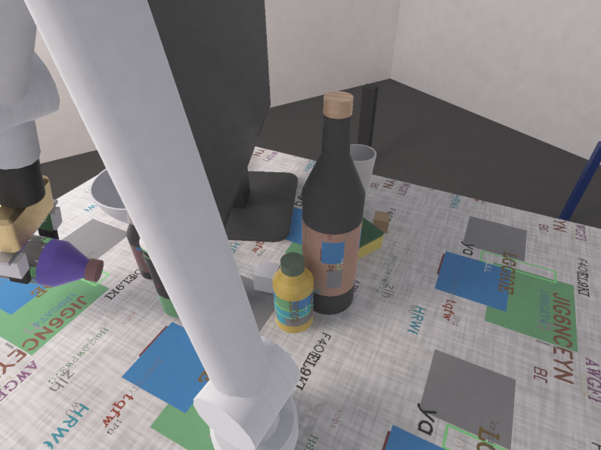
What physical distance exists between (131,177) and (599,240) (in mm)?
762

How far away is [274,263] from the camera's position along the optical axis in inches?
23.09

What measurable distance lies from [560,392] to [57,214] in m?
0.666

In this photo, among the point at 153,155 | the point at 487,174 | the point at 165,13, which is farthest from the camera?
the point at 487,174

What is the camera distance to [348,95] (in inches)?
15.50

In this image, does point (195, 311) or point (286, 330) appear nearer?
point (195, 311)

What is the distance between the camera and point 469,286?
0.590 meters

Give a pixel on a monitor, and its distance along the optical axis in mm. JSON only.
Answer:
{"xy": [227, 106], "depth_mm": 547}

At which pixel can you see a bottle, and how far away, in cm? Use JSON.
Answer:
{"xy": [58, 263], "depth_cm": 48.9}

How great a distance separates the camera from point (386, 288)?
0.588 m

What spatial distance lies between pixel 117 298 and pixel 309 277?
0.301 m

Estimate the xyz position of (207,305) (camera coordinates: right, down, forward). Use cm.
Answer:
(-6.5, 5.7, 27.2)

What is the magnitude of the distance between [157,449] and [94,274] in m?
0.230

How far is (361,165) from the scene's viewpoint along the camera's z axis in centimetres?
67.7

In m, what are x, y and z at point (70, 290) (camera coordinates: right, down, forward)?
(-0.351, 0.100, 0.592)

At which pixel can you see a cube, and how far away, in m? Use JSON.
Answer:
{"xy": [382, 220], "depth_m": 0.674}

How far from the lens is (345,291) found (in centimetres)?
52.9

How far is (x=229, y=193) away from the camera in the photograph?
577mm

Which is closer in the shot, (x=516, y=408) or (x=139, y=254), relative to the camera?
(x=516, y=408)

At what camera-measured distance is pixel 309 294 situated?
0.493m
